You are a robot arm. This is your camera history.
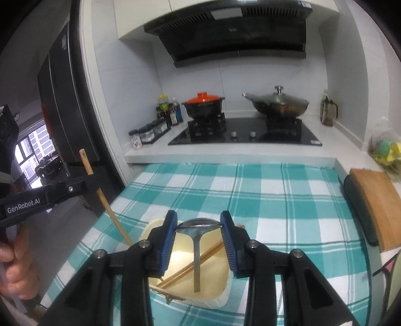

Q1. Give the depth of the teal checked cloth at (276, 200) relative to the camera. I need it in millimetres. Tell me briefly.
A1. Approximately 406 mm.

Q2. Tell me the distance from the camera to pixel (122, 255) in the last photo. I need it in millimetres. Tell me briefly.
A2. The depth is 68 mm.

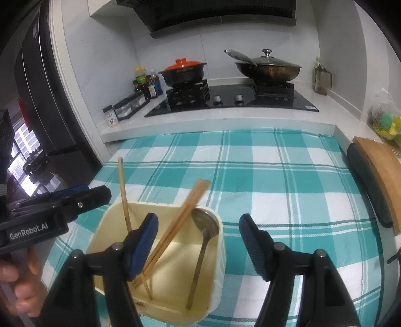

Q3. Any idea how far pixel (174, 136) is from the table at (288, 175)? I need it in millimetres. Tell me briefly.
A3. It's about 400 mm.

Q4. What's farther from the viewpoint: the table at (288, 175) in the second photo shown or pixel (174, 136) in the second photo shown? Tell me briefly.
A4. Pixel (174, 136) in the second photo shown.

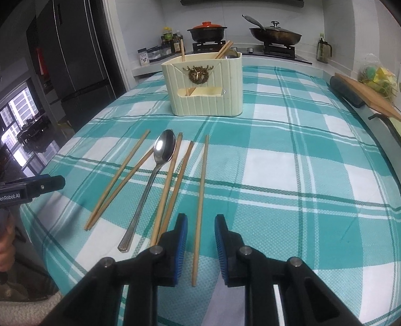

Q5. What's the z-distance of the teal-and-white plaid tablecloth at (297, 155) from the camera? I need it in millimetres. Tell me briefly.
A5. It's 229 mm away.

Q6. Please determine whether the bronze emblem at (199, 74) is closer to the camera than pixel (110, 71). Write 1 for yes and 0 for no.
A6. 1

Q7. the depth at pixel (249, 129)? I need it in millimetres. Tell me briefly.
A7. Depth: 293 mm.

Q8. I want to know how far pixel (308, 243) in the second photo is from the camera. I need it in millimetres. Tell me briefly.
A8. I'd say 200 mm.

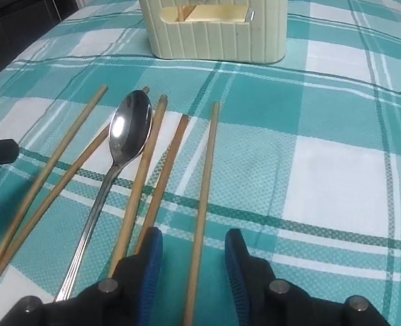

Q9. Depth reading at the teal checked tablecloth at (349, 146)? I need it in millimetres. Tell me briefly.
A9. 186 mm from the camera.

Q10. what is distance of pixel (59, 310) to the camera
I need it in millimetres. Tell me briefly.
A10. That's 68 mm.

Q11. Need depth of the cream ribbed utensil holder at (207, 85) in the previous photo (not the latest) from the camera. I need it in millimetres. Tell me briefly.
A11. 292 mm, roughly.

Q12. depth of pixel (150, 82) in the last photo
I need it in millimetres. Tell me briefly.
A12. 266 mm or so.

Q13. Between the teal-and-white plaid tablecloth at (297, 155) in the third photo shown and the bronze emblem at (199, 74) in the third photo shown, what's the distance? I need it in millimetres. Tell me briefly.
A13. It comes to 221 mm.

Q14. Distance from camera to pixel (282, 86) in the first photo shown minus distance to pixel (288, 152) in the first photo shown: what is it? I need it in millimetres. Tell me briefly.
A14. It's 279 mm deeper.

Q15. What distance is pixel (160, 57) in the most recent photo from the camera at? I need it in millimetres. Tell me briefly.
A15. About 295 mm from the camera.

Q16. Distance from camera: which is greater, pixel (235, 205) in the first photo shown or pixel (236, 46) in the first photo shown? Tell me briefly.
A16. Pixel (236, 46) in the first photo shown is deeper.

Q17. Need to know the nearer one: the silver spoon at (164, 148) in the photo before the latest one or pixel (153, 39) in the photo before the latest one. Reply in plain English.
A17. The silver spoon at (164, 148) in the photo before the latest one, by the look of it.

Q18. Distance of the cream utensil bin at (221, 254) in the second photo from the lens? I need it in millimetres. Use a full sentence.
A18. The camera is 131 mm from the cream utensil bin at (221, 254) in the second photo.

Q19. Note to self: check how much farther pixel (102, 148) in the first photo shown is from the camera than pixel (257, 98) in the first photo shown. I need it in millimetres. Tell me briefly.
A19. Close to 233 mm.

